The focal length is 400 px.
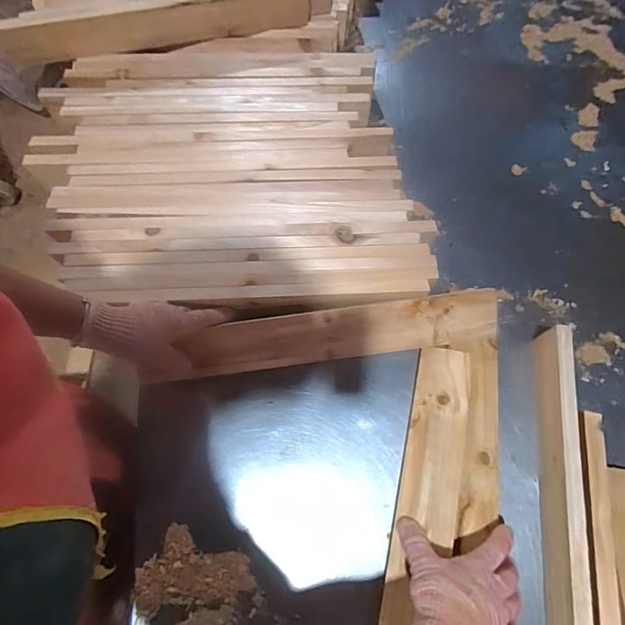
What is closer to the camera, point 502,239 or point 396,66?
point 502,239

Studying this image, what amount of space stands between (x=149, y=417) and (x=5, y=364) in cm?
31.1

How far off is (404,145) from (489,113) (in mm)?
171

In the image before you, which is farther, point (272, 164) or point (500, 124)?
point (500, 124)

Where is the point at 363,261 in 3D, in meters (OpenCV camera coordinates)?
(0.071, -0.071, 0.556)

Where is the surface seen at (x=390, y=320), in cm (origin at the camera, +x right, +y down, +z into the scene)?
(10.5, 1.1, 53.9)

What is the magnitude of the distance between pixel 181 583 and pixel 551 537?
1.444 feet

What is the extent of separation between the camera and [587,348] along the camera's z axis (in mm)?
585

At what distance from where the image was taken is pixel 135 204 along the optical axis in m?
0.60

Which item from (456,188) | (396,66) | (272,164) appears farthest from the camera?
(396,66)

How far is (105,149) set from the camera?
63.9cm

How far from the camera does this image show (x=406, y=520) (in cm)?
48.1

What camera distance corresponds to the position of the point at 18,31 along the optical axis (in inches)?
26.33

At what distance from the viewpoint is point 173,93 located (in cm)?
67.1

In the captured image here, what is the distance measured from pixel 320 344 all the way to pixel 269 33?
0.58 meters

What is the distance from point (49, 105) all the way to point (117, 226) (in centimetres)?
30.1

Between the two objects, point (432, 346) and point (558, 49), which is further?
point (558, 49)

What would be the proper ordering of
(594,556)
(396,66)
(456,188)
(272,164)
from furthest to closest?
(396,66), (456,188), (272,164), (594,556)

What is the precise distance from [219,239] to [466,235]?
394 mm

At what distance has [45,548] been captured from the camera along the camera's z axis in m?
0.22

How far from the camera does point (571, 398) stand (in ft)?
1.67

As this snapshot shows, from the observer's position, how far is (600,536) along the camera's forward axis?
1.458 feet

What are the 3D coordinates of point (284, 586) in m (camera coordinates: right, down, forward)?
(-0.034, 0.329, 0.482)
